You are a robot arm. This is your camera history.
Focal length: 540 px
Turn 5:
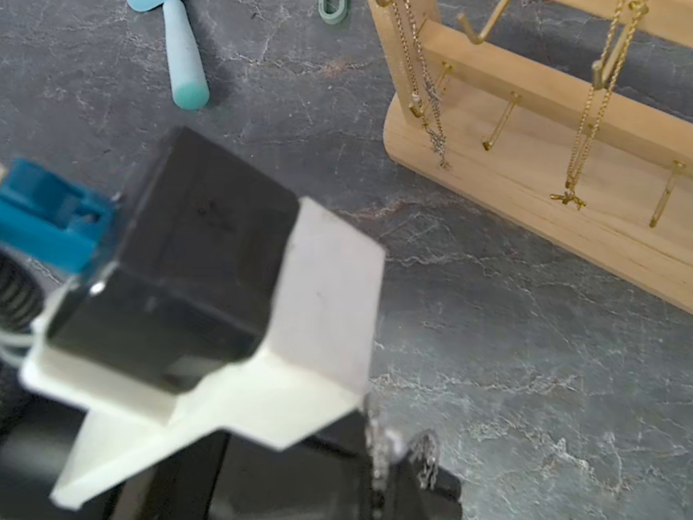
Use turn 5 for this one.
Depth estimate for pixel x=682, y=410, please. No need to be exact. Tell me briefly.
The range from the camera to pixel x=682, y=410 is 292 millimetres.

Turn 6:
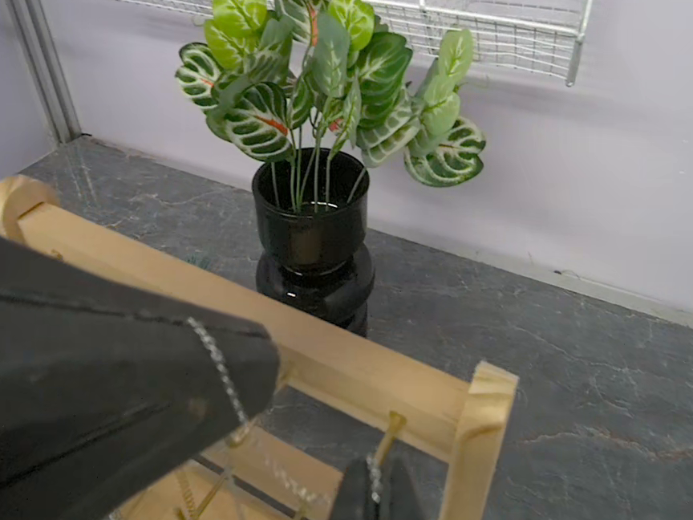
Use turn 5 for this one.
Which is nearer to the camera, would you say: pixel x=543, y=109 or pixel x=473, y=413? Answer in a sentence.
Of pixel x=543, y=109 and pixel x=473, y=413, nearest the camera position is pixel x=543, y=109.

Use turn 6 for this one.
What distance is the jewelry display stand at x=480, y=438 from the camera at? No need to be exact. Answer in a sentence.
Relative to the camera, the jewelry display stand at x=480, y=438 sits at a depth of 158 millimetres.

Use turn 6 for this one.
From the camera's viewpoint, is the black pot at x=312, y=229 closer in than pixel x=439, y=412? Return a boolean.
false

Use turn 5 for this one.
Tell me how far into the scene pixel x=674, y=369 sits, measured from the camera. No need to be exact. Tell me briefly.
The distance from the camera to pixel x=674, y=369 is 296 millimetres.

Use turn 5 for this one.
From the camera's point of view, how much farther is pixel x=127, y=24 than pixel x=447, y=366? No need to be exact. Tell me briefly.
The range offset of pixel x=127, y=24 beyond pixel x=447, y=366 is 122 millimetres.

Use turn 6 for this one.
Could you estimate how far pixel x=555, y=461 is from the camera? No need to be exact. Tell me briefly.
The photo places pixel x=555, y=461 at a depth of 454 millimetres.

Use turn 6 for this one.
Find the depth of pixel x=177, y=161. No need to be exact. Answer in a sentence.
The estimated depth of pixel x=177, y=161 from the camera is 787 millimetres.

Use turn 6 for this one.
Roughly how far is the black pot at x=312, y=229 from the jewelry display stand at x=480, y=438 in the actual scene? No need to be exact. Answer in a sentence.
The 3D distance between the black pot at x=312, y=229 and the jewelry display stand at x=480, y=438 comes to 257 millimetres.

